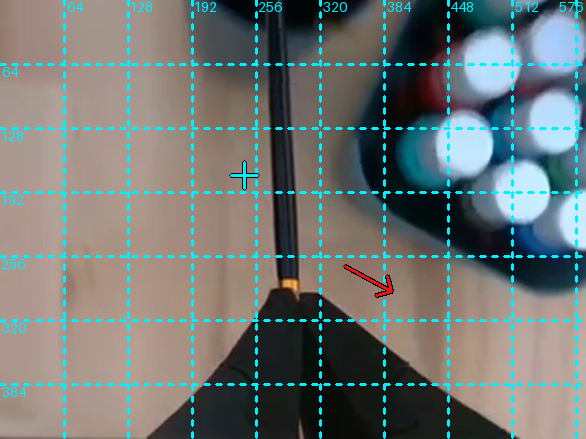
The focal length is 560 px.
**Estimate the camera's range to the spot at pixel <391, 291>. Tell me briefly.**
Approximately 345 mm.

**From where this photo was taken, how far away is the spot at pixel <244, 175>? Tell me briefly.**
327 mm, roughly.

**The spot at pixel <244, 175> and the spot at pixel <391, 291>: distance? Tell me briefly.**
Roughly 114 mm in a straight line.

